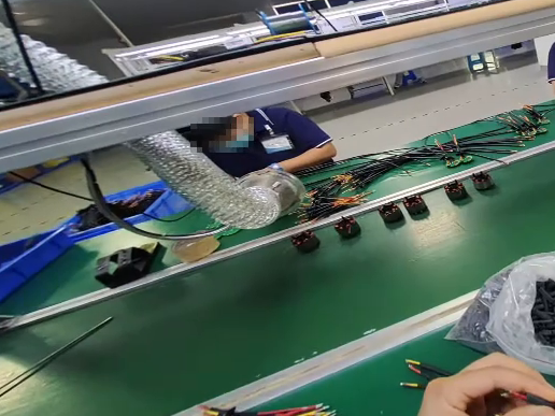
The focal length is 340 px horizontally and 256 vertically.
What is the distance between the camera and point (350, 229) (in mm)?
849

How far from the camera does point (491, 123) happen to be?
1.018 m

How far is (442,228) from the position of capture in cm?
75.3

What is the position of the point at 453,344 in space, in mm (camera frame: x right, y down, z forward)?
(221, 252, 478)

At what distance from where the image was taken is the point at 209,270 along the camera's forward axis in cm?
106.3

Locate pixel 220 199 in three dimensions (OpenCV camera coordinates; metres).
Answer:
(-0.093, -0.026, 0.764)

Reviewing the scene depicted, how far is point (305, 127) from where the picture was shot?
134.6cm

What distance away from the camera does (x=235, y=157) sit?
4.469 ft

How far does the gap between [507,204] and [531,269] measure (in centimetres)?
40.0

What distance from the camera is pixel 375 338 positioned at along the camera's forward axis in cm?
57.5

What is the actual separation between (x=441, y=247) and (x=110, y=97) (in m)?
0.639

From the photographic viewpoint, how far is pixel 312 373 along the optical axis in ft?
1.937

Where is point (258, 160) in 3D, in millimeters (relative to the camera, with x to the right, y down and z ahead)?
(-72, -219, 1371)

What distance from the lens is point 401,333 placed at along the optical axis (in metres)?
0.554
